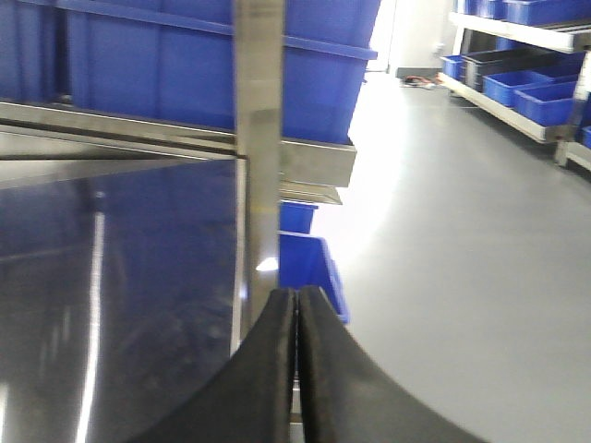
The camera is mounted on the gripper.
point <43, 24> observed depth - 68 cm
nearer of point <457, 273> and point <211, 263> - Point <211, 263>
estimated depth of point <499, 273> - 179 cm
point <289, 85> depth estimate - 73 cm
